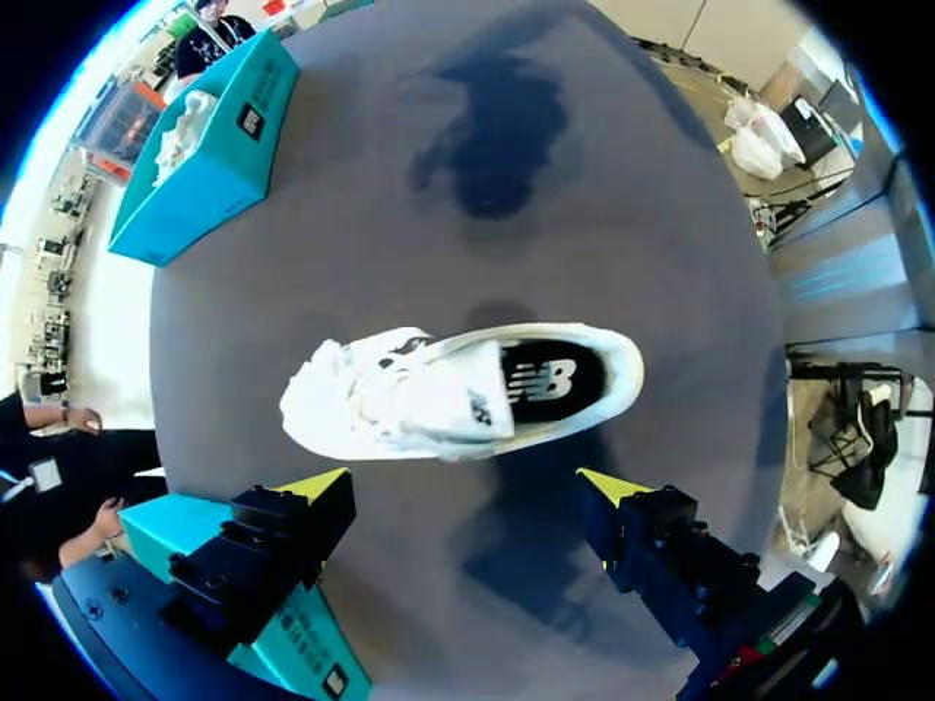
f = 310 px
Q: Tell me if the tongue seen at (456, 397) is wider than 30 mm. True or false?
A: True
